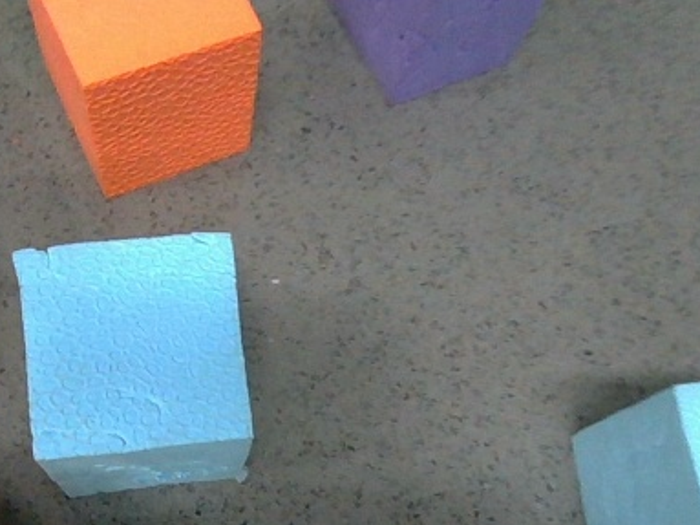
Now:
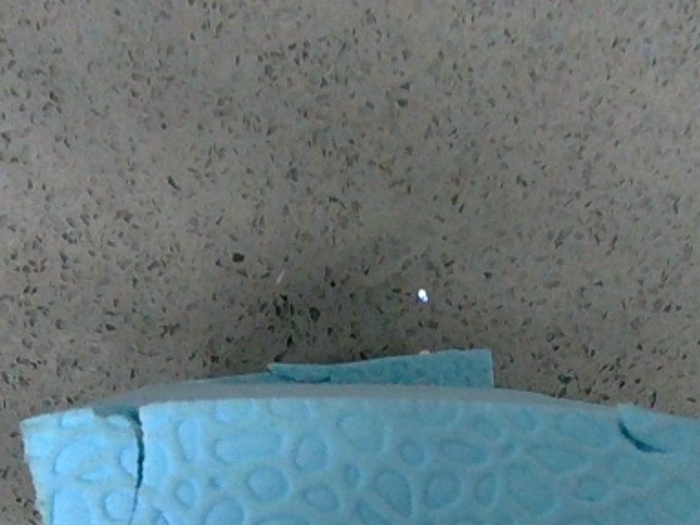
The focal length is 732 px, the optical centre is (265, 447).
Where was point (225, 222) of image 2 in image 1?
[574, 330]
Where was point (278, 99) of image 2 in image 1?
[597, 258]
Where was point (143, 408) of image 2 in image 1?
moved
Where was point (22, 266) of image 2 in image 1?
[449, 354]
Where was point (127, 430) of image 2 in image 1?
moved
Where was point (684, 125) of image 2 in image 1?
out of view
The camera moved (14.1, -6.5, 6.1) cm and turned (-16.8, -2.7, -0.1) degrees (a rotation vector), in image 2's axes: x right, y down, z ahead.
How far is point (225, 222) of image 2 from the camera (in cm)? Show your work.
Match in image 1: (574, 330)
Lens distortion: small
With the camera's turn undone = (574, 330) rotated by (16.8, 2.7, 0.1) degrees = (649, 87)
Disparity in x = 649 - 225 = 424 px
Pixels from centre = 649 - 265 = 384 px
Depth = (focal length × move right - pixels from centre × move ahead) / disparity = (732 × 14.1 - 384 × 6.1) / 424 = (10321.2 - 2342.4) / 424 = 7978.8 / 424 = 18.8 cm
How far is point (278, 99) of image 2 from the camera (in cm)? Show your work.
Match in image 1: (597, 258)
Lens distortion: small
With the camera's turn undone = (597, 258) rotated by (16.8, 2.7, 0.1) degrees = (689, -6)
Disparity in x = 689 - 278 = 411 px
Pixels from centre = 689 - 265 = 424 px
Depth = (focal length × move right - pixels from centre × move ahead) / disparity = (732 × 14.1 - 424 × 6.1) / 411 = (10321.2 - 2586.4) / 411 = 7734.8 / 411 = 18.8 cm
